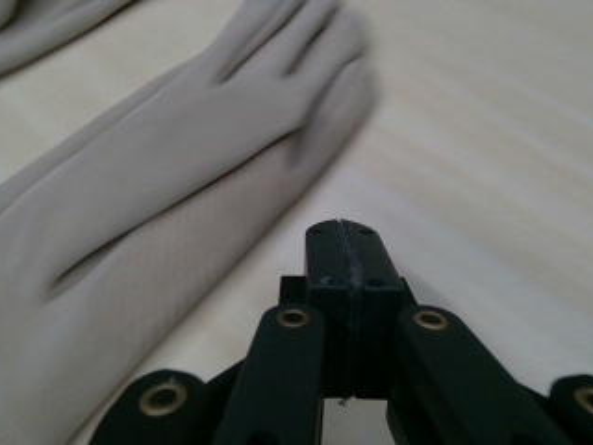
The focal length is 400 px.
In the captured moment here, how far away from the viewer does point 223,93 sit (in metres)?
0.15

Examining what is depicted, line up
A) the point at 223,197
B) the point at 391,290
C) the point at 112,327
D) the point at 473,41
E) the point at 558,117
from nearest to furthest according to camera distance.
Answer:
the point at 391,290 → the point at 112,327 → the point at 223,197 → the point at 558,117 → the point at 473,41

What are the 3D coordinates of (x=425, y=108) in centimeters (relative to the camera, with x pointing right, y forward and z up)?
(5.3, 16.4, 4.7)

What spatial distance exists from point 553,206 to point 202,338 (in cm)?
12.9

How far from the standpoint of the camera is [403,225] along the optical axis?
141 millimetres

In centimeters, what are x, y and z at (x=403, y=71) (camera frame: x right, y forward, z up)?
(4.6, 17.4, 6.5)

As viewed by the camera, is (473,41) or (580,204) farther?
(473,41)

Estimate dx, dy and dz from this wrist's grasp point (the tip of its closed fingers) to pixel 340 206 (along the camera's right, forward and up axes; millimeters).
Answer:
(7, 33, 14)

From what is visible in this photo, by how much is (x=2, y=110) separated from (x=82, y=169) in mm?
68

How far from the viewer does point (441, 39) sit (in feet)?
0.59

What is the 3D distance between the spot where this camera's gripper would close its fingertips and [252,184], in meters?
0.04

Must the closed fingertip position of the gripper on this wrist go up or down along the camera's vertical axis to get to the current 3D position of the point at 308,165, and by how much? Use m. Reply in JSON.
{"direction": "up", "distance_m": 0.029}

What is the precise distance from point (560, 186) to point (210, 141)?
128 mm

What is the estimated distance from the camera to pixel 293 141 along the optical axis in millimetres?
147

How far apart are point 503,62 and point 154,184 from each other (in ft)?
0.51

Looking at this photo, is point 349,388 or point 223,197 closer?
point 349,388

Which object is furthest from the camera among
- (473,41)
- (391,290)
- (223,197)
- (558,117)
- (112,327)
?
(473,41)

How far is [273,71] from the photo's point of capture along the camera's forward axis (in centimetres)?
15.8

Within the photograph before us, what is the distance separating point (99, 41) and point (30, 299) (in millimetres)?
132

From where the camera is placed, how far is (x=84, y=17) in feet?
0.64

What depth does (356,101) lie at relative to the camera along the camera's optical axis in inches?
6.44

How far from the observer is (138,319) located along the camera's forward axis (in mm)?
106

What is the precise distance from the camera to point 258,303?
0.13 m

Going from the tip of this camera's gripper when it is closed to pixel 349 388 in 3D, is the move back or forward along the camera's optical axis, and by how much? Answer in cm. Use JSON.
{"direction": "back", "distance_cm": 3.6}

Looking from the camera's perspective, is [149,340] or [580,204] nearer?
[149,340]

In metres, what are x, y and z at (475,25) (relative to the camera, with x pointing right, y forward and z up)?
(0.083, 0.185, 0.091)

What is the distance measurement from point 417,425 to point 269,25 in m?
0.16
